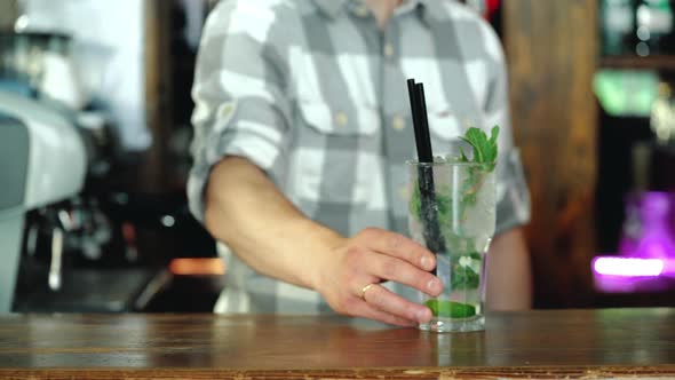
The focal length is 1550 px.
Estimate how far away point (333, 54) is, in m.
2.00
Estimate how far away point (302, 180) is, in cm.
198.2
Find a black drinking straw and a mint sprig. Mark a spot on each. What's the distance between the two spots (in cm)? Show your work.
Black drinking straw: pixel (426, 168), depth ≈ 134.2 cm
Mint sprig: pixel (466, 202), depth ≈ 134.2 cm
Offset across the image ≈ 4.5 cm
Depth offset = 134.2 - 134.2 = 0.0 cm
Straight-line distance = √(offset across the image² + depth offset²) = √(4.5² + 0.0²) = 4.5 cm
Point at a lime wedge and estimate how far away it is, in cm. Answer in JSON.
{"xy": [451, 309], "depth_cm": 136.3}
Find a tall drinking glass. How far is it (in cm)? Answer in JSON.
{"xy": [454, 236], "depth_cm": 134.9}
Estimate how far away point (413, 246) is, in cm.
135.8
